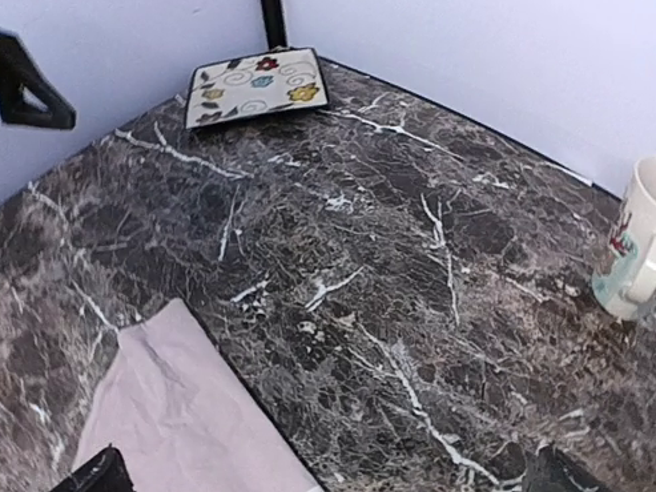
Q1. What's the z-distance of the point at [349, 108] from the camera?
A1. about 634mm

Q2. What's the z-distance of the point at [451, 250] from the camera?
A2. about 445mm

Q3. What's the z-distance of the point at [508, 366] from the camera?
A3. about 356mm

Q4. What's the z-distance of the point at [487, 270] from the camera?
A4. about 425mm

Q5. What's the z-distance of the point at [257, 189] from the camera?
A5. about 526mm

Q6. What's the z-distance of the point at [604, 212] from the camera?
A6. about 468mm

